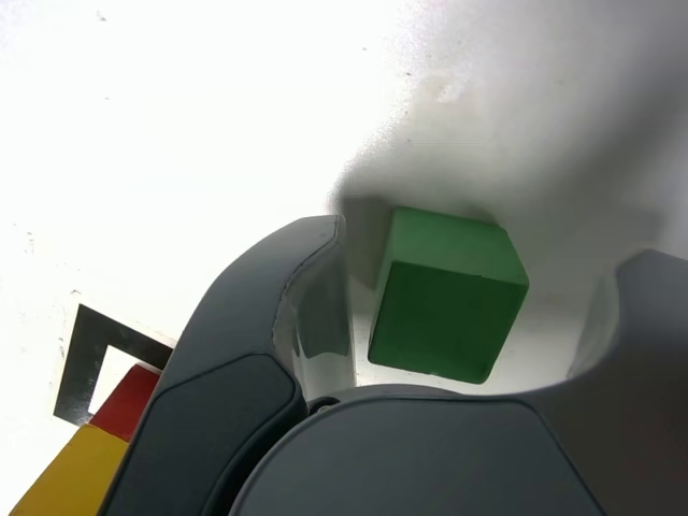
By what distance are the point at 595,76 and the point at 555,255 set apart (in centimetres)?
6.1

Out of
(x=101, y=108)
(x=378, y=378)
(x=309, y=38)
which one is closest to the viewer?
(x=309, y=38)

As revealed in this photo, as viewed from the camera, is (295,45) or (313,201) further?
(313,201)

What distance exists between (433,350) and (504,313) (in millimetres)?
25

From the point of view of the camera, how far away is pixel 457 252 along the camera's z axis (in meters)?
0.128

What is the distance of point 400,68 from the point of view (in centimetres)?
13.0

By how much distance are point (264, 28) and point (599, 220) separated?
12.9 cm

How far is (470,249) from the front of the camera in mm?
130

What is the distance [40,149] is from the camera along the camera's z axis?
0.161m

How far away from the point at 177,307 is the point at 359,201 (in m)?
0.099

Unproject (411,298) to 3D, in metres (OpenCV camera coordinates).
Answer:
(0.021, 0.012, 0.123)

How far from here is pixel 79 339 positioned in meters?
0.211

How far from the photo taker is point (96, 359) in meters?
0.217

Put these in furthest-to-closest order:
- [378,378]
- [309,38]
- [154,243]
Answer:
[378,378]
[154,243]
[309,38]

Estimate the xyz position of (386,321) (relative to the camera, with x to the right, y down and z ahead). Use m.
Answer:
(0.014, 0.019, 0.129)

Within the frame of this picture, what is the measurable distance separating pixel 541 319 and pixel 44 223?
0.211 meters

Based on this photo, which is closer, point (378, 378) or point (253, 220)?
point (253, 220)

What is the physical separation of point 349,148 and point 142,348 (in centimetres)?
14.5

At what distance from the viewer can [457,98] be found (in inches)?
5.20

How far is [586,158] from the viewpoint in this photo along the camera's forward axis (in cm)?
13.5

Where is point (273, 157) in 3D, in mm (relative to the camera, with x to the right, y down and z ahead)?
(-24, -36, 150)

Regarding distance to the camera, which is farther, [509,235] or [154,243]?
[154,243]

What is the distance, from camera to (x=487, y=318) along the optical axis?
12.3 cm
